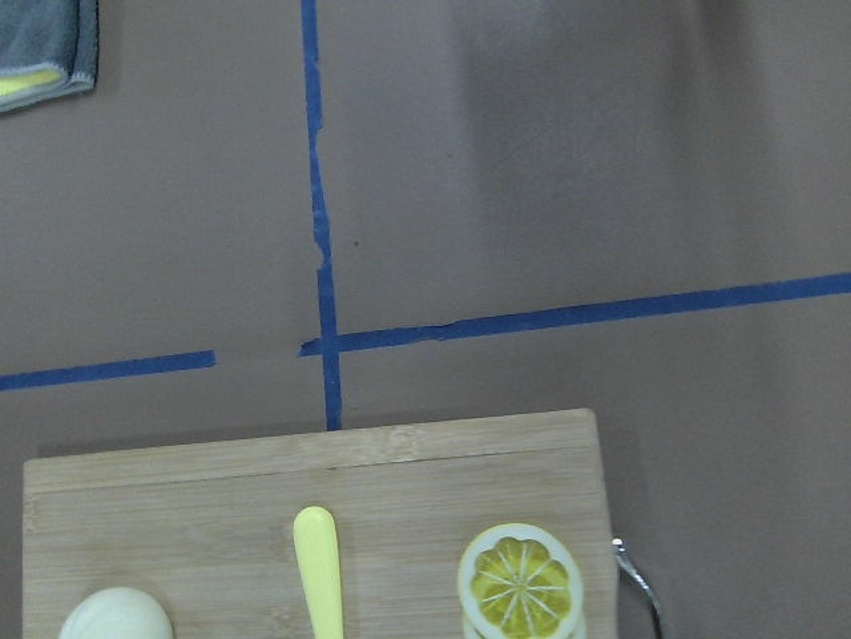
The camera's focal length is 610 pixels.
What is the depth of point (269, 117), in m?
0.381
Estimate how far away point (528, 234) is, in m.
0.341
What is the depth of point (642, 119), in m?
0.338
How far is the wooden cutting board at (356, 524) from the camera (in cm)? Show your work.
Real size ≈ 33.1 cm
Opposite edges: (24, 524), (608, 524)
Apparent size = 608 − 24 = 584 px
Depth = focal length × real size / apparent size = 610 × 33.1 / 584 = 34.6 cm
